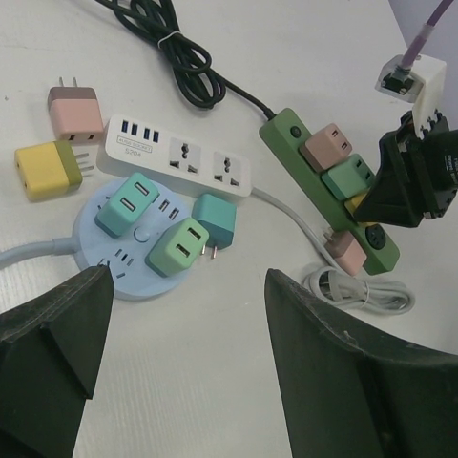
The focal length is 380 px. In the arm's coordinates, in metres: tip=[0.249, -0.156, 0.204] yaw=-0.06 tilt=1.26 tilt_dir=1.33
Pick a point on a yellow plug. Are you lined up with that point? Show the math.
Yellow plug: pixel (49, 171)
Spot straight below the gripper: (85, 315)
Error right in the image: about -0.047 m
Error up in the image: about 0.110 m
Image right, in the arm's axes = (cos(yaw), sin(yaw)) = (cos(-0.06), sin(-0.06)) = (0.998, -0.060)
Image up, in the arm's axes = (-sin(yaw), cos(yaw)) = (0.060, 0.998)
Move = error right * image right + error up * image up = -0.047 * (0.998, -0.060) + 0.110 * (0.060, 0.998) = (-0.040, 0.113) m
Goal = tip + move = (0.249, -0.156) + (-0.040, 0.113) = (0.209, -0.043) m
Distance to move = sqrt((-0.040)^2 + 0.113^2) = 0.120 m
Lined up (within 0.02 m)? 0.120 >= 0.02, so no
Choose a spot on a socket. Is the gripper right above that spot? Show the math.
Socket: pixel (191, 167)
Spot straight below the gripper: (85, 315)
Error right in the image: about 0.080 m
Error up in the image: about 0.146 m
Image right, in the arm's axes = (cos(yaw), sin(yaw)) = (cos(-0.06), sin(-0.06)) = (0.998, -0.060)
Image up, in the arm's axes = (-sin(yaw), cos(yaw)) = (0.060, 0.998)
Move = error right * image right + error up * image up = 0.080 * (0.998, -0.060) + 0.146 * (0.060, 0.998) = (0.089, 0.141) m
Goal = tip + move = (0.249, -0.156) + (0.089, 0.141) = (0.338, -0.015) m
Distance to move = sqrt(0.089^2 + 0.141^2) = 0.167 m
Lined up (within 0.02 m)? 0.167 >= 0.02, so no
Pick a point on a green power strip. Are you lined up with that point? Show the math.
Green power strip: pixel (284, 134)
Spot straight below the gripper: (85, 315)
Error right in the image: about 0.205 m
Error up in the image: about 0.223 m
Image right, in the arm's axes = (cos(yaw), sin(yaw)) = (cos(-0.06), sin(-0.06)) = (0.998, -0.060)
Image up, in the arm's axes = (-sin(yaw), cos(yaw)) = (0.060, 0.998)
Move = error right * image right + error up * image up = 0.205 * (0.998, -0.060) + 0.223 * (0.060, 0.998) = (0.218, 0.210) m
Goal = tip + move = (0.249, -0.156) + (0.218, 0.210) = (0.467, 0.054) m
Distance to move = sqrt(0.218^2 + 0.210^2) = 0.303 m
Lined up (within 0.02 m)? 0.303 >= 0.02, so no
